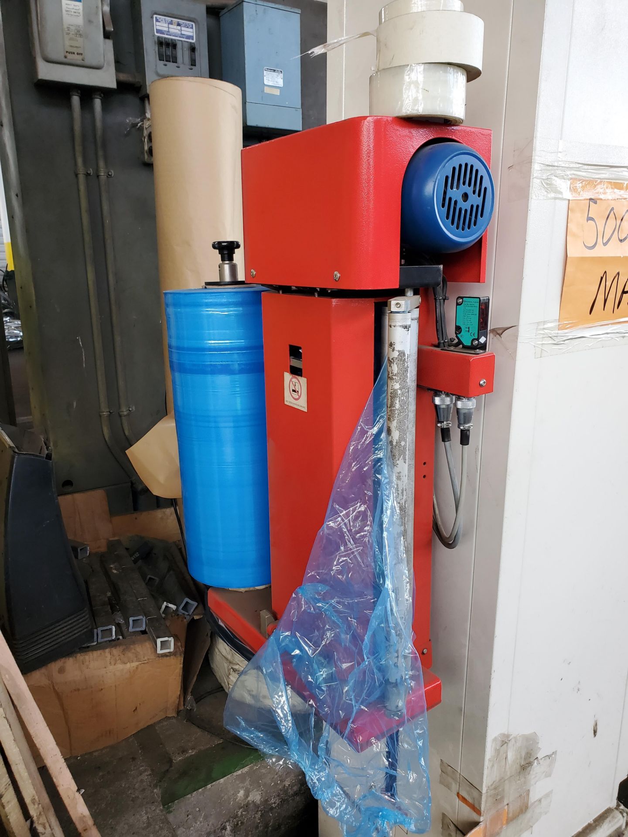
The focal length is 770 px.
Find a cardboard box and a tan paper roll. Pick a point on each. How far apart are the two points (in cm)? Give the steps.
Cardboard box: at (107, 693), depth ~ 181.9 cm
Tan paper roll: at (188, 219), depth ~ 197.5 cm
Gap across the image ~ 116.9 cm
Depth gap = 197.5 - 181.9 = 15.6 cm
Straight-line distance = sqrt(gap across the image**2 + depth gap**2) = sqrt(116.9**2 + 15.6**2) = 117.9 cm
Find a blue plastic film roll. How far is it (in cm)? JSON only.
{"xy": [222, 431], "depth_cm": 129.5}
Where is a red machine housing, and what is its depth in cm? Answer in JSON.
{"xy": [337, 334], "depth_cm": 109.7}
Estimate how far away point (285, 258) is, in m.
1.156
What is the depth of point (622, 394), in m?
1.348
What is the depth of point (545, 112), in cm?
111.4
